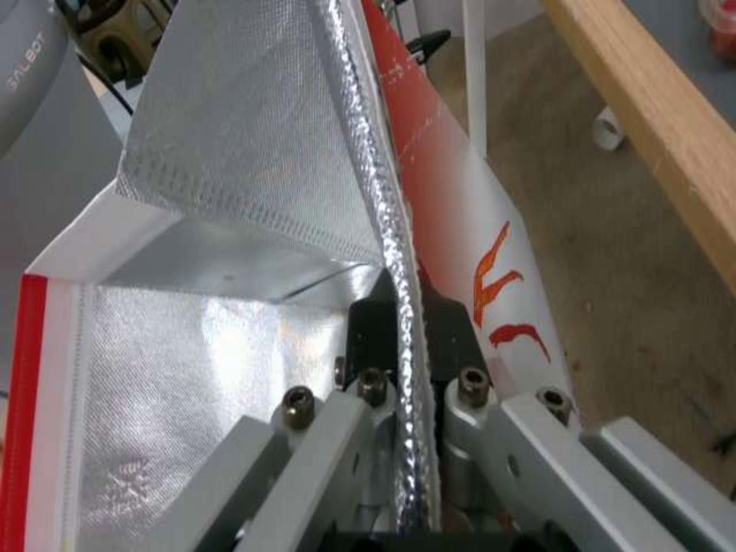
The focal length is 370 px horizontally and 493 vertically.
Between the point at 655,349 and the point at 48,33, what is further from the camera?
the point at 655,349

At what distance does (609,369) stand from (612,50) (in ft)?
2.41

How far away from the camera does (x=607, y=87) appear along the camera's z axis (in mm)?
258

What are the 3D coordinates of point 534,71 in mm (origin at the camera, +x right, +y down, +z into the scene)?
(589, -547, 1297)

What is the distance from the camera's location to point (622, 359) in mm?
830

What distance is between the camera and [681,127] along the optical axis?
0.22 metres

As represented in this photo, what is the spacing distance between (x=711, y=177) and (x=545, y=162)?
102.1cm

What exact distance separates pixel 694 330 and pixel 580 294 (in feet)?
0.75

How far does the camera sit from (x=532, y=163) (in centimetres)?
114.3

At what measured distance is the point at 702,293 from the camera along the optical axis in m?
0.83

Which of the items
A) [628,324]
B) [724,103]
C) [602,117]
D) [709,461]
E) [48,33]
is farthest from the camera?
[602,117]

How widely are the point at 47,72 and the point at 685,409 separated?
106.5cm

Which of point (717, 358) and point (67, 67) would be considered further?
point (717, 358)

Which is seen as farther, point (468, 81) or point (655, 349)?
point (468, 81)

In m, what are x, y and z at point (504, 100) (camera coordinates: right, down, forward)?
(0.478, -0.468, 1.292)

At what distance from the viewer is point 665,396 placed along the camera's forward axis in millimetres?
774

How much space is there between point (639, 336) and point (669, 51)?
76.1 cm

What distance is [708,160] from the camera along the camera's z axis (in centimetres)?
20.2

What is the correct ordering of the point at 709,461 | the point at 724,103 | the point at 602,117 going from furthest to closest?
the point at 602,117 → the point at 709,461 → the point at 724,103

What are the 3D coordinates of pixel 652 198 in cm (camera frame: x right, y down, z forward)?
(75.0, -15.7, 96.6)

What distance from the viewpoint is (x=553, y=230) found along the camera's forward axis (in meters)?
1.02

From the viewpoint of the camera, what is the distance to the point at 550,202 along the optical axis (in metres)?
1.06

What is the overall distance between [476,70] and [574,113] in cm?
38.2
